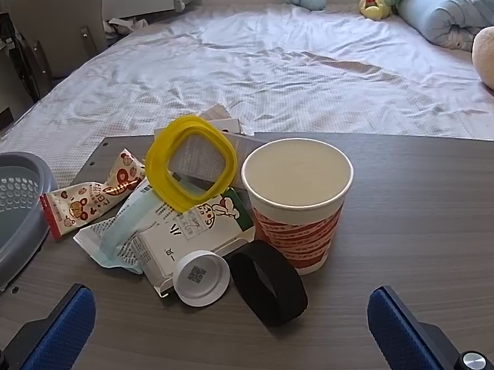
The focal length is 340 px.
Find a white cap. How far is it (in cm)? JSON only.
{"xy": [201, 278], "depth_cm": 23.7}
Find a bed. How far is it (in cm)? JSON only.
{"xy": [287, 71], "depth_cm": 80.5}
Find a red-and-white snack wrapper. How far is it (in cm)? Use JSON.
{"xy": [90, 203], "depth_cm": 31.0}
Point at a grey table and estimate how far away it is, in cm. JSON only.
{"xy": [453, 254], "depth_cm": 23.6}
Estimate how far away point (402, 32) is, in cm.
109.4
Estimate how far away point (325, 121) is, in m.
0.595
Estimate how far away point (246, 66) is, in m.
0.849
